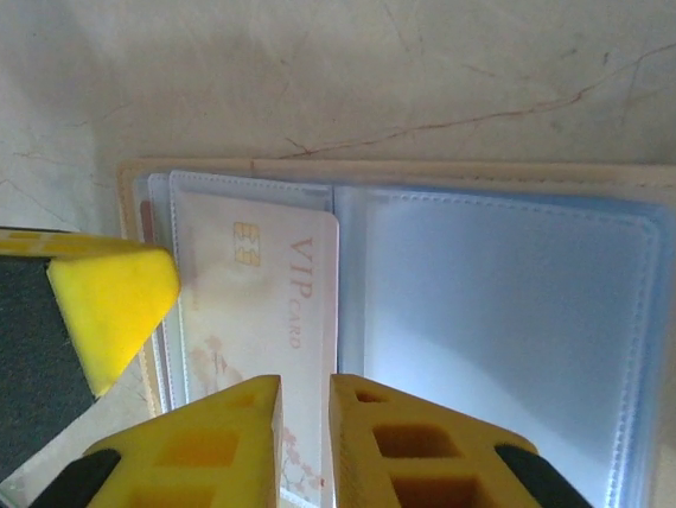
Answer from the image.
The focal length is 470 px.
left/right + up/down from the gripper's centerline to the white VIP card at x=261, y=283
Answer in meters. Format: JSON Use signs: + is left and up.
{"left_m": 0.012, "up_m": 0.000}
fingertips to the white VIP card at x=261, y=283, forward component along the gripper's axis only? Answer in meters. Format: JSON
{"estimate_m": 0.042}
